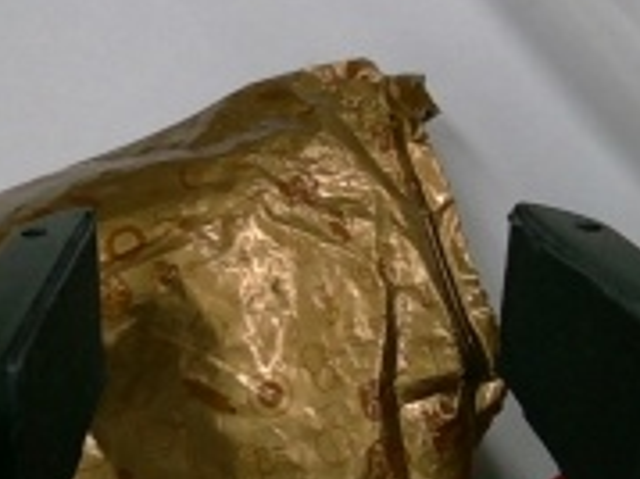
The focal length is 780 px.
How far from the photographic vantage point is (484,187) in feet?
0.47

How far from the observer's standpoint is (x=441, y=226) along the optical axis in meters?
0.11

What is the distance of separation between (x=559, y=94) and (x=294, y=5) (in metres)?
0.06

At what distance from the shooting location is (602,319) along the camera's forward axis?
7.6cm

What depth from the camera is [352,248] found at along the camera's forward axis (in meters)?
0.11

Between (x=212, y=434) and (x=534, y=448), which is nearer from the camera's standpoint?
(x=212, y=434)

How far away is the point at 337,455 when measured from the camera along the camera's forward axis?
0.10m

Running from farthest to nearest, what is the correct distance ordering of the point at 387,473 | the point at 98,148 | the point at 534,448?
1. the point at 98,148
2. the point at 534,448
3. the point at 387,473

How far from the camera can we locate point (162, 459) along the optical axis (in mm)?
101

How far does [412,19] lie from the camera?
0.513 ft

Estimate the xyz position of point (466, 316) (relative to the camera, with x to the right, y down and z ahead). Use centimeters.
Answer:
(1.9, 1.0, 10.8)

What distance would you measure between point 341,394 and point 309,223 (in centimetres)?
2.4

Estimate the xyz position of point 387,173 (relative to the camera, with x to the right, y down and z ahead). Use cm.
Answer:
(0.9, -1.0, 11.3)

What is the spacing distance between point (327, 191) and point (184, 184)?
0.02 metres

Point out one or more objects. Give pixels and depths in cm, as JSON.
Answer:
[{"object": "gold packet", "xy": [198, 369], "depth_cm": 10.3}]

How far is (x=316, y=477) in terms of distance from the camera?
0.329 ft

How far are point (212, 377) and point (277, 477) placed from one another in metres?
0.01

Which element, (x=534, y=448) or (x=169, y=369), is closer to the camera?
(x=169, y=369)
